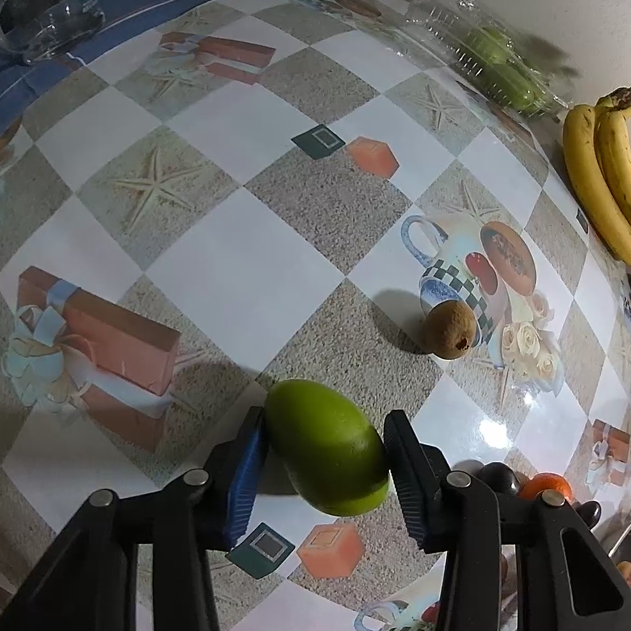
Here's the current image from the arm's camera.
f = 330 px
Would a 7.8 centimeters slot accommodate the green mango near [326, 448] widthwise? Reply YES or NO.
YES

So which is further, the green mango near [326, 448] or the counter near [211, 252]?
The farther one is the counter.

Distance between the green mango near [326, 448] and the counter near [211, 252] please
approx 9.3 centimeters

